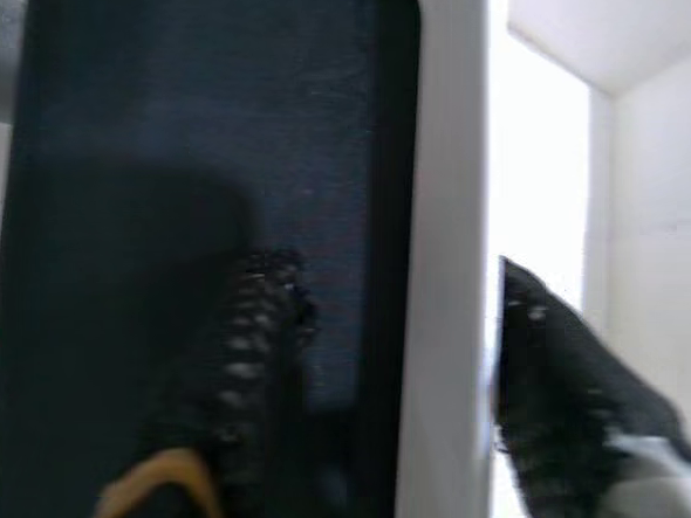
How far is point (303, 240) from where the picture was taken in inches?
4.77

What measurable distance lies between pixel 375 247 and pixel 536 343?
0.058 meters

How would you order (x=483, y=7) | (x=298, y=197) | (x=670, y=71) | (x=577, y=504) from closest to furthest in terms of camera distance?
(x=577, y=504)
(x=483, y=7)
(x=298, y=197)
(x=670, y=71)

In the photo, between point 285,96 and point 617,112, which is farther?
point 617,112

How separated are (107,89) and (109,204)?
29 mm

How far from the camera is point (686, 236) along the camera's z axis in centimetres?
17.5

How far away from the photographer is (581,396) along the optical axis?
62mm

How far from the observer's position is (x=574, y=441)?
2.46 inches

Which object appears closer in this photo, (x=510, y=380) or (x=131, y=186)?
(x=510, y=380)

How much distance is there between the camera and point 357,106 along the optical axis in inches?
5.03

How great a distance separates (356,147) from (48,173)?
0.244 feet

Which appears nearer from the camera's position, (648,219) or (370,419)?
(370,419)

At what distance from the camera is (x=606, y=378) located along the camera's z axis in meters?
0.063

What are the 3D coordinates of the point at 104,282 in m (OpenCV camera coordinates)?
(-0.055, 0.005, 0.109)

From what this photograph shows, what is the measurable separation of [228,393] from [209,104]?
84 millimetres

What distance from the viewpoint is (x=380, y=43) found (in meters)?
0.130

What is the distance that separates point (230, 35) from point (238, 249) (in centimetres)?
5.6

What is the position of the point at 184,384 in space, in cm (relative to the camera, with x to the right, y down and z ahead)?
(-2.1, 1.7, 6.3)

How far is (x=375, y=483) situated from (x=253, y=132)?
0.092 meters

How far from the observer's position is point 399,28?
0.131 m

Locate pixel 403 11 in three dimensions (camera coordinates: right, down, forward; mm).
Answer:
(16, -69, 131)

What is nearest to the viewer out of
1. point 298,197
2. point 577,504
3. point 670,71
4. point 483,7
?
point 577,504

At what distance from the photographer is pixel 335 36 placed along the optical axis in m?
0.129
